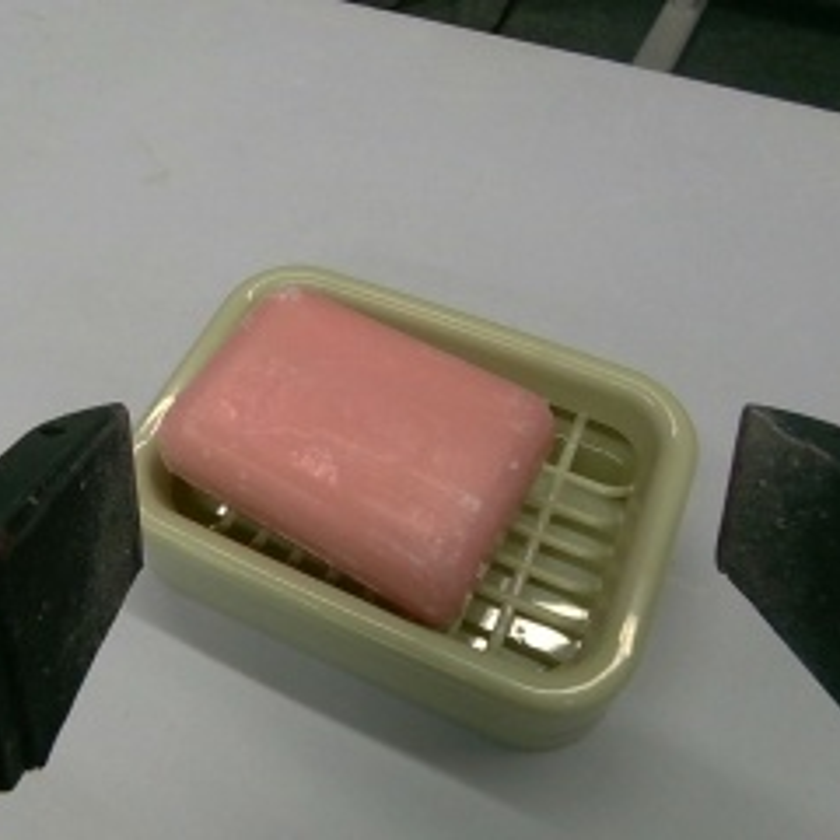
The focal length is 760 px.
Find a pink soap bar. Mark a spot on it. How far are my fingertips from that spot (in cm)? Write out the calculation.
Where the fingertips would meet: pixel (426, 463), depth ≈ 11.2 cm
Pink soap bar: pixel (348, 432), depth ≈ 16.1 cm
Forward = object depth - fingertip depth = 16.1 - 11.2 = 4.9 cm
Right of the fingertips ≈ -1.3 cm
Down from the fingertips ≈ -0.4 cm
Distance = sqrt(forward^2 + right^2 + down^2) = sqrt(4.9^2 + (-1.3)^2 + (-0.4)^2) = 5.1 cm
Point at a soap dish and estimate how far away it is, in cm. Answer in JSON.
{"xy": [519, 673], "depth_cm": 14.8}
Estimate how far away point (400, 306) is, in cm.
19.6
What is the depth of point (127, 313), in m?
0.241
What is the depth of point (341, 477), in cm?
15.7
